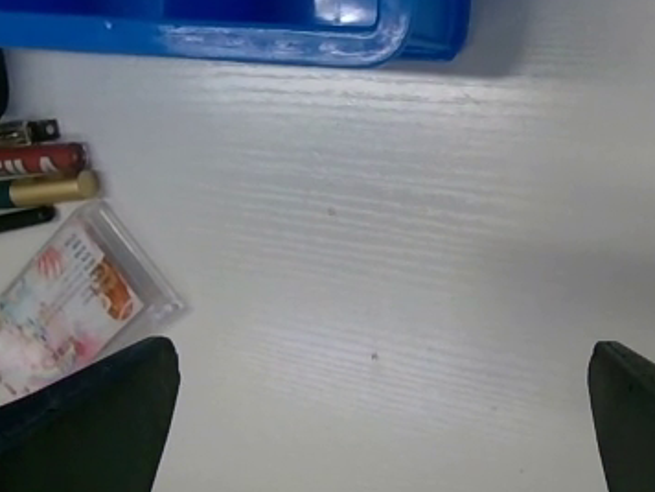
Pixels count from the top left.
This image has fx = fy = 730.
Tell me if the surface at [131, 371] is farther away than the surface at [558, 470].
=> Nope.
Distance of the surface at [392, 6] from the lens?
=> 18.2 cm.
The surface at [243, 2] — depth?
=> 27.7 cm.
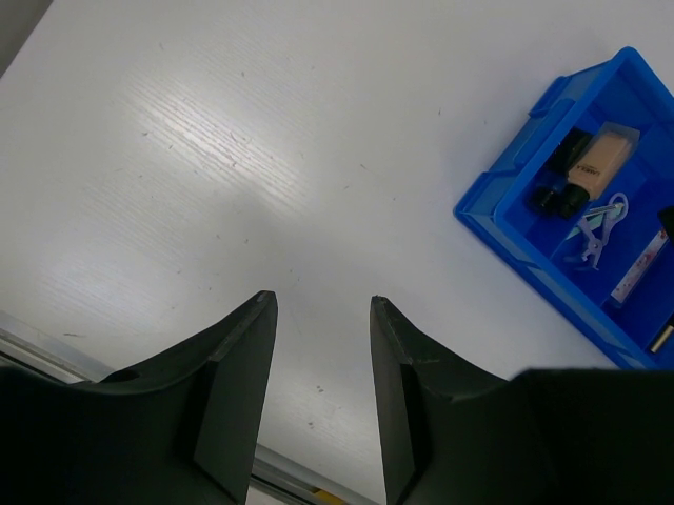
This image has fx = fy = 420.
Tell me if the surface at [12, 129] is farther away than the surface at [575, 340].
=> Nope.
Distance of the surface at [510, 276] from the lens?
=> 46.1 cm.
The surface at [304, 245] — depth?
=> 40.8 cm.
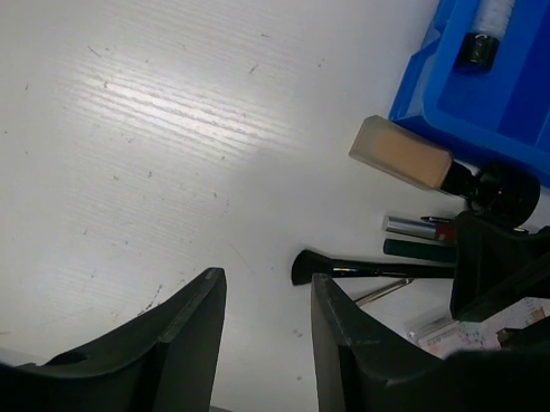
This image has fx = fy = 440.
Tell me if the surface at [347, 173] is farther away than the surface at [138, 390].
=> Yep.
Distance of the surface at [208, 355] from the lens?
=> 12.3 cm.
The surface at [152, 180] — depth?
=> 34.0 cm.
